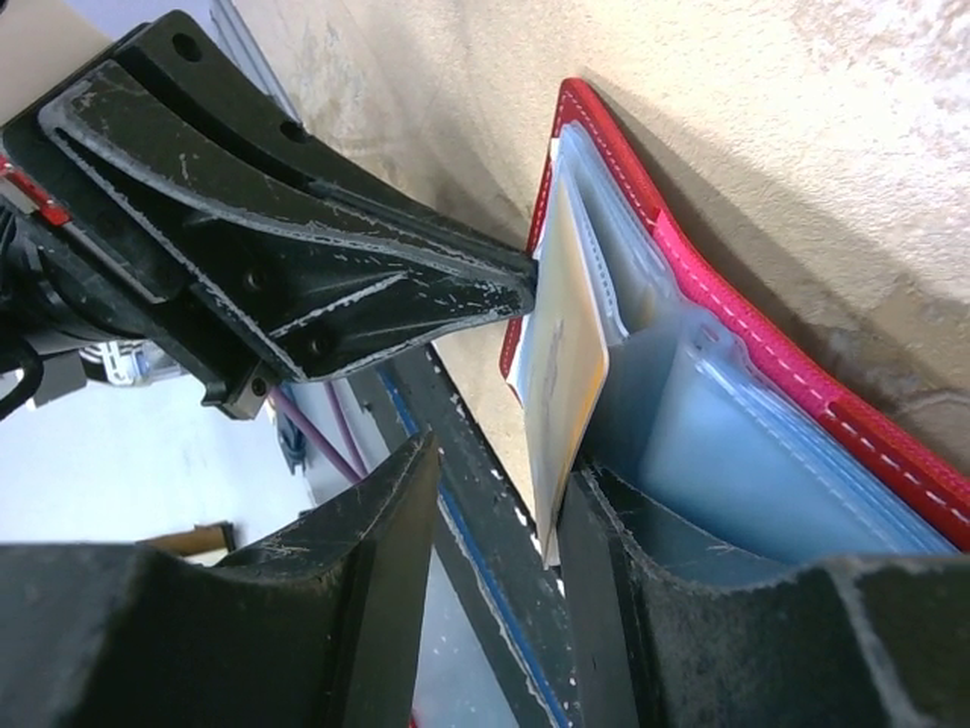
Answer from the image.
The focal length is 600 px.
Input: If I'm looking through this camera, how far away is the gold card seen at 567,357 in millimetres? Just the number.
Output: 128
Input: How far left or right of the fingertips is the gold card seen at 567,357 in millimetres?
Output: 17 right
